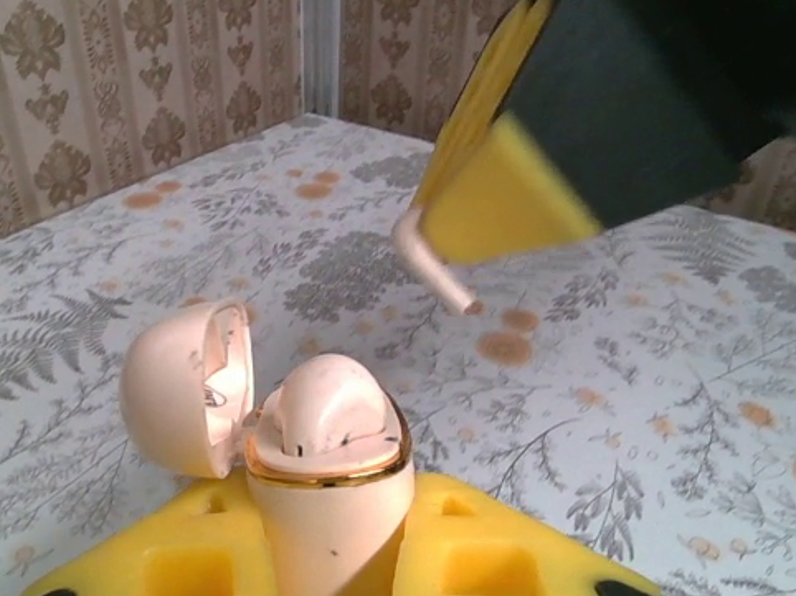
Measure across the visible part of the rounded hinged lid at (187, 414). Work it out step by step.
Physical span ≈ 2.1 cm
Endpoints: (187, 309), (187, 474)
Apparent span = 474 - 309 = 165 px
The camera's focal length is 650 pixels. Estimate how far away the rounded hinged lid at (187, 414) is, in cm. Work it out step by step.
Depth = focal length * physical span / apparent span = 650 * 2.1 / 165 = 8.3 cm
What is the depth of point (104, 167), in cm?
72.5
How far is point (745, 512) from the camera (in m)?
0.349
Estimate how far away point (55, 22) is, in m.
0.625
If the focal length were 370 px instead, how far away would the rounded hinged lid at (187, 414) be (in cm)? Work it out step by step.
Depth = focal length * physical span / apparent span = 370 * 2.1 / 165 = 4.7 cm
